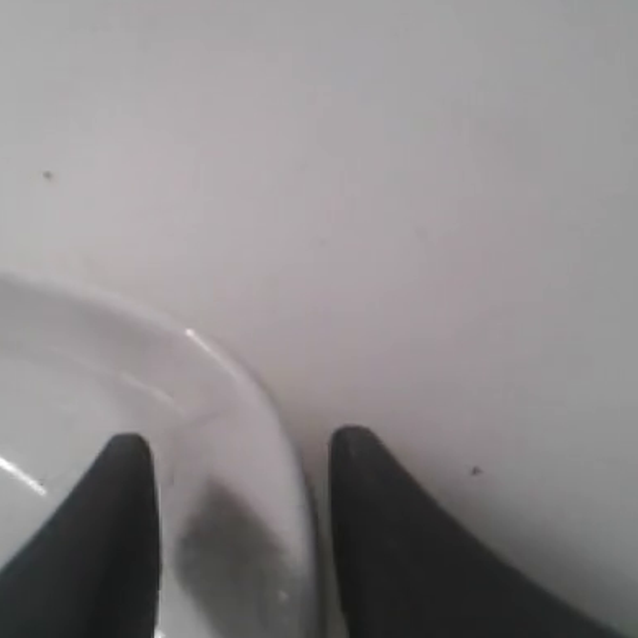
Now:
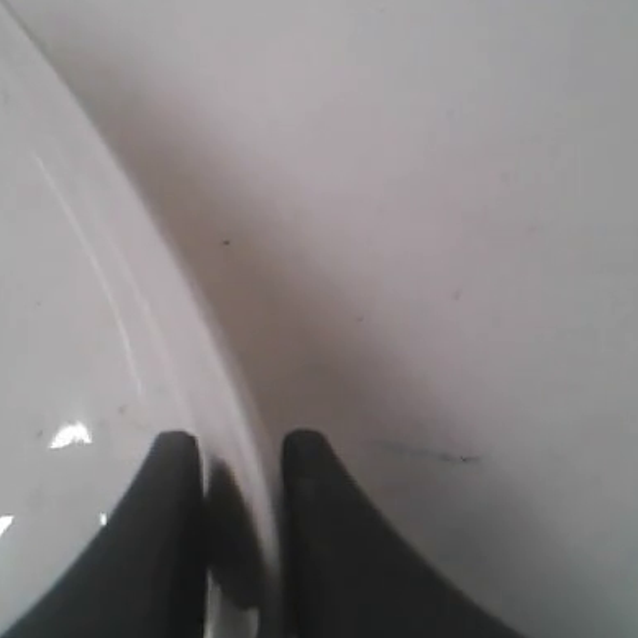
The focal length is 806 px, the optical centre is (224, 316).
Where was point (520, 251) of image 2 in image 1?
out of view
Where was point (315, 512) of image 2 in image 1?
on the gripper
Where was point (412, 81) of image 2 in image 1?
out of view
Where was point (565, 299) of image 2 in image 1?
[25, 386]
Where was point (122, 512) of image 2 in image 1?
on the gripper
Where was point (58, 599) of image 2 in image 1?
on the gripper
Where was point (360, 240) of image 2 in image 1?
out of view
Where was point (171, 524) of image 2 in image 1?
on the gripper
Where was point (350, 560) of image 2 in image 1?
on the gripper
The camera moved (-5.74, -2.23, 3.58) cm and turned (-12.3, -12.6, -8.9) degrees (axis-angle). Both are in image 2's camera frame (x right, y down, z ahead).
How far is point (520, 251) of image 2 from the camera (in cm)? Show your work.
Match in image 1: out of view, so can't triangulate
Estimated depth ≈ 13.5 cm
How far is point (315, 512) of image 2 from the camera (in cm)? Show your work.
Match in image 1: it moves with the camera, so can't triangulate
Estimated depth ≈ 10.0 cm
